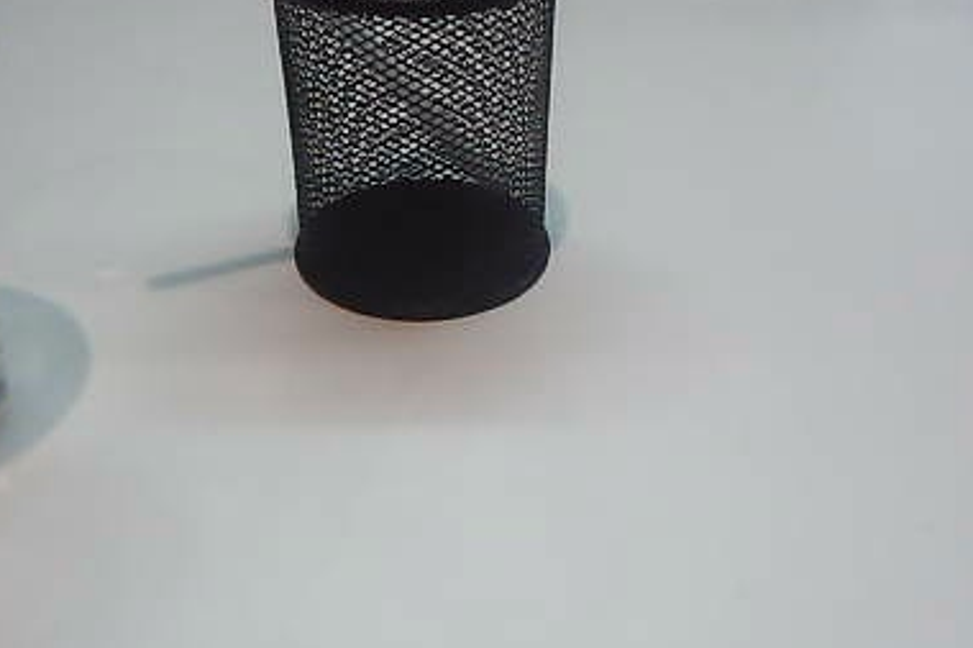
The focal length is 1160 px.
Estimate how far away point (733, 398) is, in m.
0.325
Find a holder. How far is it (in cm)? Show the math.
Pixel: (418, 88)
Opposite edges: (288, 108), (546, 108)
Apparent size = 546 - 288 = 258 px
Actual size ~ 7.8 cm
Depth = focal length * actual size / apparent size = 1160 * 7.8 / 258 = 35.1 cm
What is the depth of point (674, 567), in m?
0.275
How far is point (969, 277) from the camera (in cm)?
37.1
